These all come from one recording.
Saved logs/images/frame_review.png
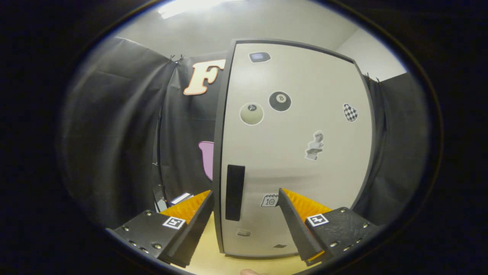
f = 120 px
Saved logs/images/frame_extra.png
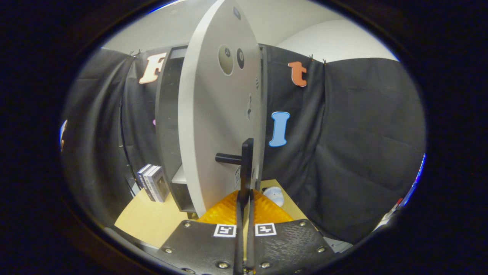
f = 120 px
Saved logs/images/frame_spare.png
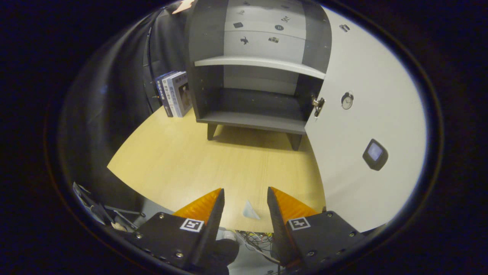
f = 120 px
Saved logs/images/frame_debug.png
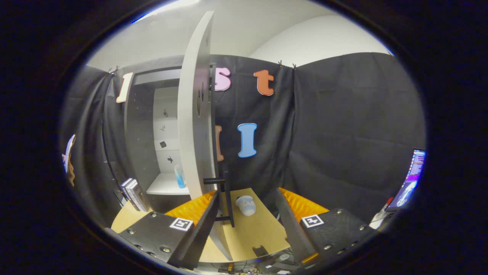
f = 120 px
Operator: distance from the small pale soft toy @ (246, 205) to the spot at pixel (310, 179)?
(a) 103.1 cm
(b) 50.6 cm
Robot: b
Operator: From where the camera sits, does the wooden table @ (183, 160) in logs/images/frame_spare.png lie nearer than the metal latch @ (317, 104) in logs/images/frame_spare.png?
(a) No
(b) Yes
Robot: a
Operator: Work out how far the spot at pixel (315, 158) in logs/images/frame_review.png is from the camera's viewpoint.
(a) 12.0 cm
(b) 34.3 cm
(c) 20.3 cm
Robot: c
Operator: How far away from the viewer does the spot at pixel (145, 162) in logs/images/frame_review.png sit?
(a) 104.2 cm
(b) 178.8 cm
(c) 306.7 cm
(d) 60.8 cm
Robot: d
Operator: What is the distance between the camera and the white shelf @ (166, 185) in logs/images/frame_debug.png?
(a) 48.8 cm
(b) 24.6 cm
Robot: a
